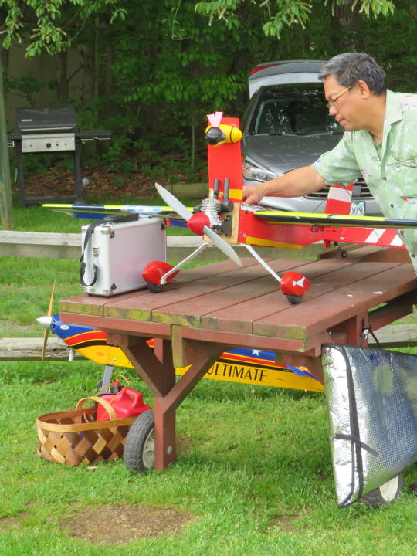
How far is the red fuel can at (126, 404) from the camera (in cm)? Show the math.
Edges: (96, 412), (150, 407)
True size ~ 27.9 cm
Size in the image = sqrt((150 - 96)**2 + (412 - 407)**2) = 54 px
Focal length ~ 880 px
Depth = focal length * true size / size in the image = 880 * 27.9 / 54 = 454.7 cm
